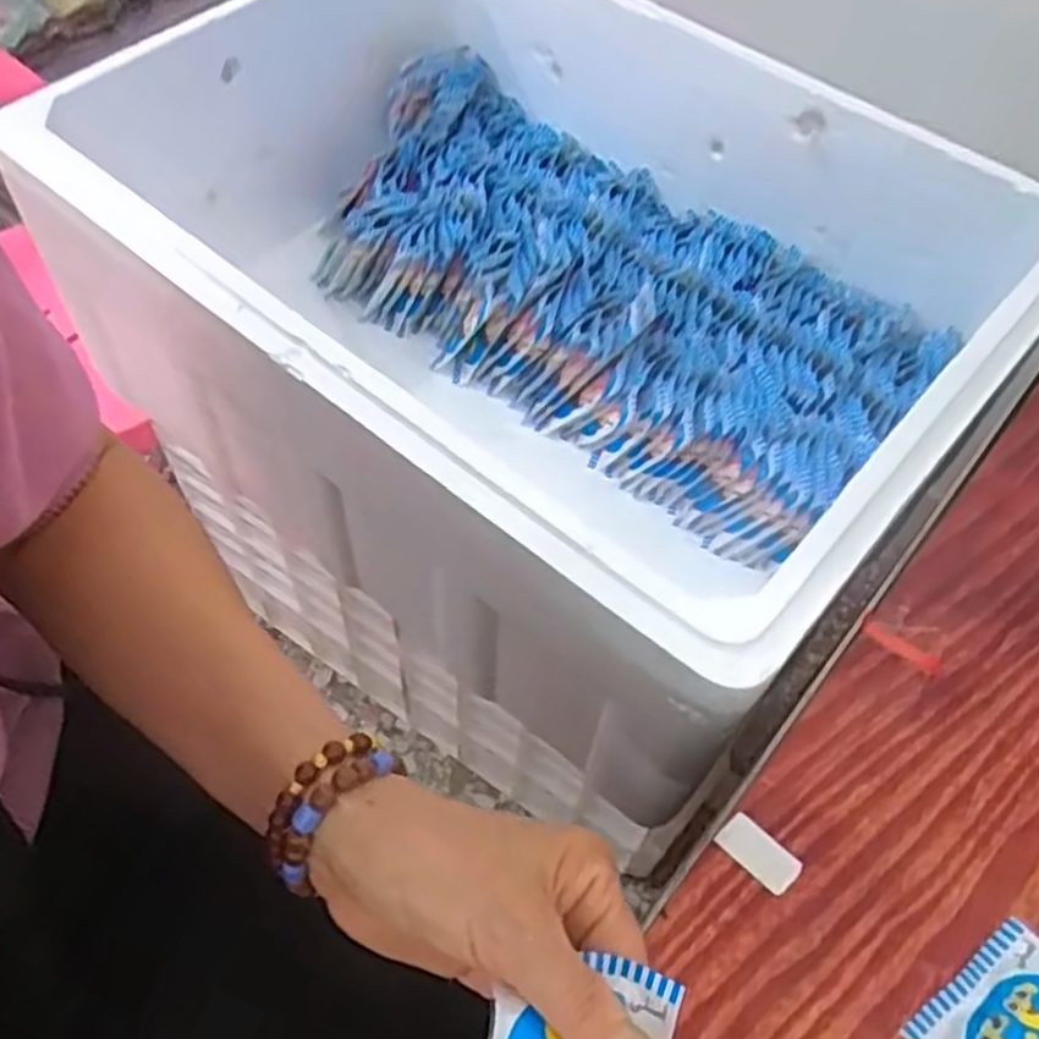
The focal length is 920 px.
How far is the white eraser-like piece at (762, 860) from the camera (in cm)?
36.9
